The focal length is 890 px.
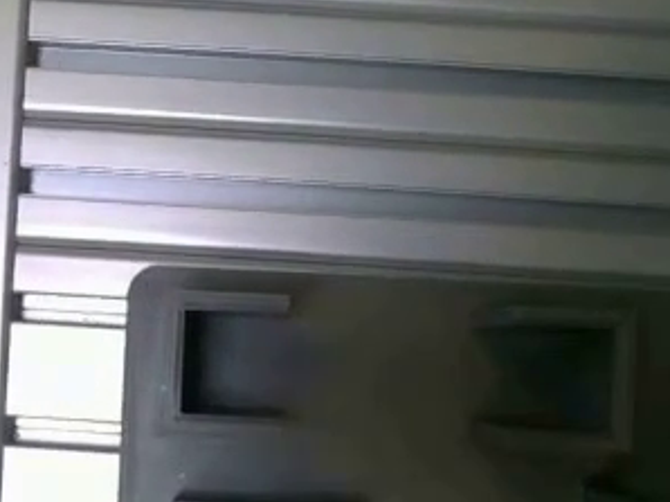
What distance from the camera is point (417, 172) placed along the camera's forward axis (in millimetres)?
293

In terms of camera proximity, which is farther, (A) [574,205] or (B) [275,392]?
(A) [574,205]

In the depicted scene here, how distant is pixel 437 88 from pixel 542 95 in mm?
33

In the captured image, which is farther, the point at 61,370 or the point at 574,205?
the point at 574,205

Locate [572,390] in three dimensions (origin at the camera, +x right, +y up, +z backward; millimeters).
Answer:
(70, -42, -276)

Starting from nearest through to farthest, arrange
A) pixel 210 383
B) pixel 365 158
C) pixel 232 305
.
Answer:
pixel 232 305, pixel 210 383, pixel 365 158

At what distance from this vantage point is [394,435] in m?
0.277

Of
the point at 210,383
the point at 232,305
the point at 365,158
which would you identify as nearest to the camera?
the point at 232,305

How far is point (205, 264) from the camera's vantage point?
0.922 feet

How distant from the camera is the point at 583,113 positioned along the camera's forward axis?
11.85 inches

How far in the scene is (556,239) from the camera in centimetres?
29.6

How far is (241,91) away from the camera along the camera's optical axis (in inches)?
11.34

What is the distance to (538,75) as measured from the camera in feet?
0.987

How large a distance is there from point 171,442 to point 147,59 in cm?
12.1

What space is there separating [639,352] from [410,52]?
0.118 meters

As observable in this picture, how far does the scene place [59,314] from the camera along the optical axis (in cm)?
27.5

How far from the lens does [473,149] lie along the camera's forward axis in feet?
0.969

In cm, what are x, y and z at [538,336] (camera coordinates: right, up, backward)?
(6.2, -2.7, -28.5)

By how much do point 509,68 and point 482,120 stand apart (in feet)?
0.060

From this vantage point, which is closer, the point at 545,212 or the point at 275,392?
the point at 275,392

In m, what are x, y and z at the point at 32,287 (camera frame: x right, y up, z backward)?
(-0.096, -0.011, -0.274)

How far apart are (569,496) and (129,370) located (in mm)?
143

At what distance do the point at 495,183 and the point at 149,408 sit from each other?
130 millimetres
